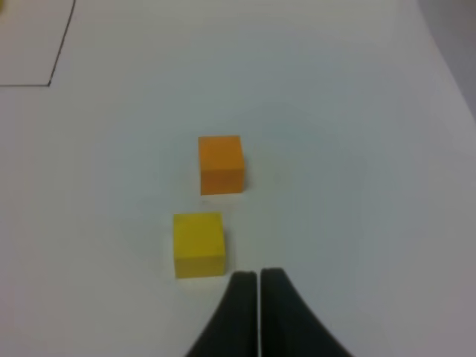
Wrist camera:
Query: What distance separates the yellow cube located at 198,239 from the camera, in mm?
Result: about 360 millimeters
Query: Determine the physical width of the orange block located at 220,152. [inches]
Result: about 1.6 inches
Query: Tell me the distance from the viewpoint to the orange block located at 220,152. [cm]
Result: about 41.9 centimeters
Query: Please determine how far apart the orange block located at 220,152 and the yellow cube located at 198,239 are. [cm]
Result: about 9.4 centimeters
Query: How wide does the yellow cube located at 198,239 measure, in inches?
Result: about 1.6 inches
